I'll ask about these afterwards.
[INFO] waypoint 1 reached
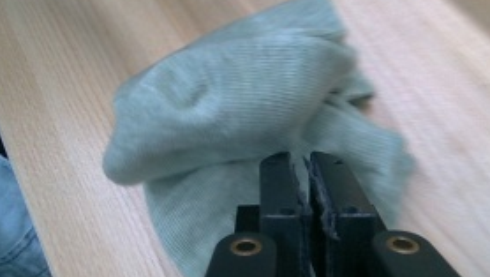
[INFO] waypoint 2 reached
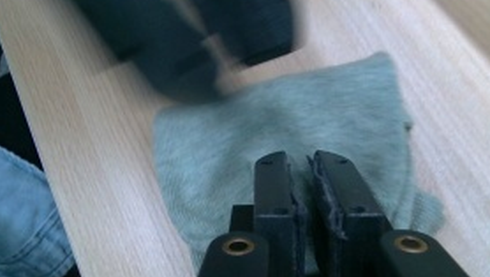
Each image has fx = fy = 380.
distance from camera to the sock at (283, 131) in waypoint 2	10.6cm
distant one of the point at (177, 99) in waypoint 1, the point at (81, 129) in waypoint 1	the point at (81, 129) in waypoint 1
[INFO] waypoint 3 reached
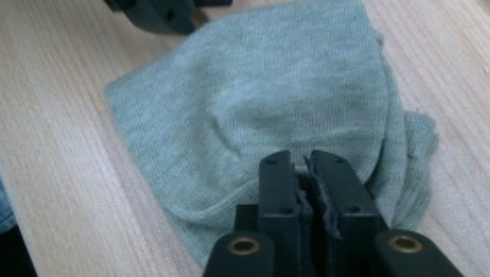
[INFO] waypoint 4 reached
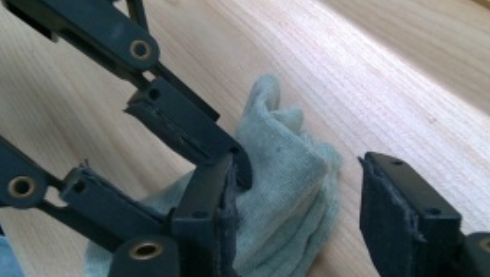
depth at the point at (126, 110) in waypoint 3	11.8cm
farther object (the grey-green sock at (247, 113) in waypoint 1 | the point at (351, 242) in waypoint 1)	the grey-green sock at (247, 113) in waypoint 1
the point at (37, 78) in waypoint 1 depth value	17.1cm
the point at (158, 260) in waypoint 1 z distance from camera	12.9cm
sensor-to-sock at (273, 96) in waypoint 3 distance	10.6cm
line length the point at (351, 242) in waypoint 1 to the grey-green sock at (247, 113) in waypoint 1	5.2cm
